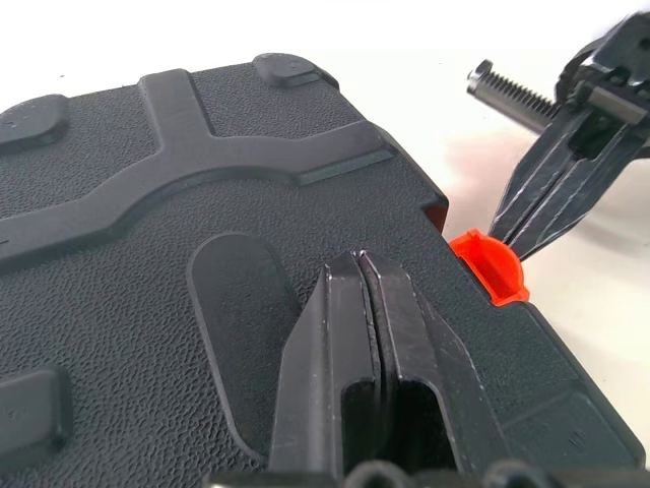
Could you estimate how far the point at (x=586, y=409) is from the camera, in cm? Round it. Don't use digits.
Nine centimetres
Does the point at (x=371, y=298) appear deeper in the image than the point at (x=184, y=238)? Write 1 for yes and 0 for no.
0
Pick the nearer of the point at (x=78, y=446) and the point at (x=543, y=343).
The point at (x=78, y=446)
